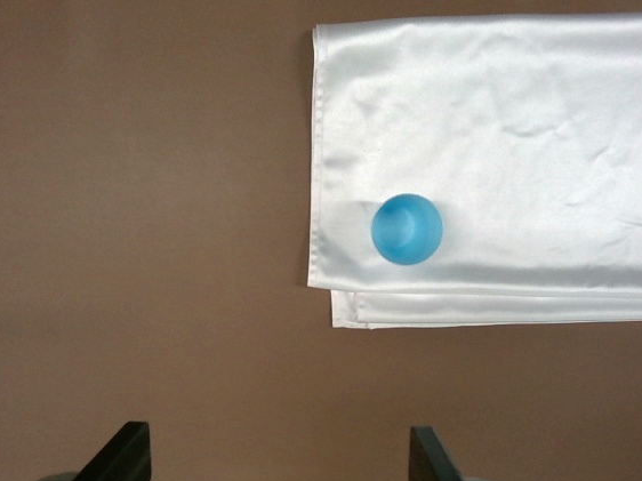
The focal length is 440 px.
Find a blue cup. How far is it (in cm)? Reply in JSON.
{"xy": [408, 223], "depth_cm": 44.5}
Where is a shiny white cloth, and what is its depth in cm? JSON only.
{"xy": [527, 122], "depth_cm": 52.2}
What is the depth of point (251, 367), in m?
0.576
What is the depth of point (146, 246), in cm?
55.6
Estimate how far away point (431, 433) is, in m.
0.141
